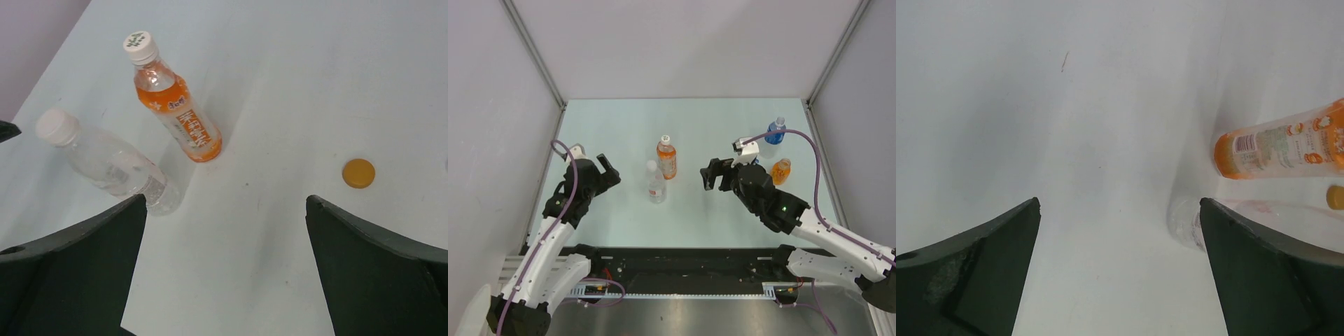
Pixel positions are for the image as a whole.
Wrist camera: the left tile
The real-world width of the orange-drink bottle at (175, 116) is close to 4.9 centimetres.
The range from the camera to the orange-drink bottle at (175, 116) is 31.8 centimetres.
